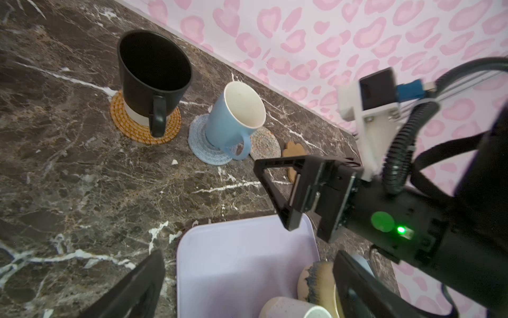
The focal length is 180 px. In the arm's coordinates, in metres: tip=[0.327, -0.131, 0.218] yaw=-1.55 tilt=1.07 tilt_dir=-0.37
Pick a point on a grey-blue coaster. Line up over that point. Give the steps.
Grey-blue coaster: at (210, 155)
Where the gripper would land: (160, 260)
Gap right in the image ~ 0.054 m
Gap up in the image ~ 0.166 m
Image right, in the arm's axes = (cos(yaw), sin(yaw)) = (cos(-1.55), sin(-1.55)) = (0.021, -1.000)
Image up, in the arm's axes = (-sin(yaw), cos(yaw)) = (1.000, 0.021)
Move = gap right * image right + gap up * image up = 0.054 * (0.021, -1.000) + 0.166 * (1.000, 0.021) = (0.167, -0.051) m
Target = tip + move = (0.327, -0.131) + (0.167, -0.051) = (0.494, -0.182) m
Distance to move = sqrt(0.167**2 + (-0.051)**2) = 0.175 m
Lined up before moving (within 0.02 m)? 0.175 >= 0.02, so no
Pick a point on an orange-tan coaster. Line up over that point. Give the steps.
Orange-tan coaster: at (136, 131)
Where the gripper would land: (160, 260)
Gap right in the image ~ -0.070 m
Gap up in the image ~ 0.170 m
Image right, in the arm's axes = (cos(yaw), sin(yaw)) = (cos(-1.55), sin(-1.55)) = (0.021, -1.000)
Image up, in the arm's axes = (-sin(yaw), cos(yaw)) = (1.000, 0.021)
Move = gap right * image right + gap up * image up = -0.070 * (0.021, -1.000) + 0.170 * (1.000, 0.021) = (0.169, 0.074) m
Target = tip + move = (0.327, -0.131) + (0.169, 0.074) = (0.496, -0.057) m
Distance to move = sqrt(0.169**2 + 0.074**2) = 0.184 m
Lined up before moving (within 0.02 m)? 0.184 >= 0.02, so no
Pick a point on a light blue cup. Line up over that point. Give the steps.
Light blue cup: at (246, 107)
Where the gripper would land: (160, 260)
Gap right in the image ~ 0.085 m
Gap up in the image ~ 0.234 m
Image right, in the arm's axes = (cos(yaw), sin(yaw)) = (cos(-1.55), sin(-1.55)) = (0.021, -1.000)
Image up, in the arm's axes = (-sin(yaw), cos(yaw)) = (1.000, 0.021)
Move = gap right * image right + gap up * image up = 0.085 * (0.021, -1.000) + 0.234 * (1.000, 0.021) = (0.236, -0.080) m
Target = tip + move = (0.327, -0.131) + (0.236, -0.080) = (0.563, -0.211) m
Distance to move = sqrt(0.236**2 + (-0.080)**2) = 0.249 m
Lined up before moving (within 0.02 m)? 0.249 >= 0.02, so no
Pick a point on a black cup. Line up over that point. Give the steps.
Black cup: at (156, 69)
Where the gripper would land: (160, 260)
Gap right in the image ~ -0.069 m
Gap up in the image ~ 0.241 m
Image right, in the arm's axes = (cos(yaw), sin(yaw)) = (cos(-1.55), sin(-1.55)) = (0.021, -1.000)
Image up, in the arm's axes = (-sin(yaw), cos(yaw)) = (1.000, 0.021)
Move = gap right * image right + gap up * image up = -0.069 * (0.021, -1.000) + 0.241 * (1.000, 0.021) = (0.240, 0.074) m
Target = tip + move = (0.327, -0.131) + (0.240, 0.074) = (0.567, -0.057) m
Distance to move = sqrt(0.240**2 + 0.074**2) = 0.251 m
Lined up before moving (within 0.02 m)? 0.251 >= 0.02, so no
